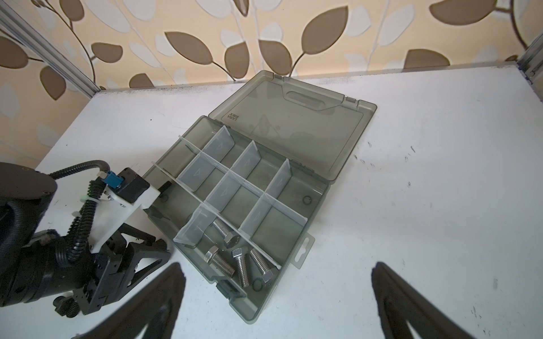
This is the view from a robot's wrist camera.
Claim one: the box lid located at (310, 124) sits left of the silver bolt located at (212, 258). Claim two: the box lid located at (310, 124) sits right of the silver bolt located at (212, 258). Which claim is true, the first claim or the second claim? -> the second claim
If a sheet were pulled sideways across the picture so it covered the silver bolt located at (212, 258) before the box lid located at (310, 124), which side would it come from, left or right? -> left
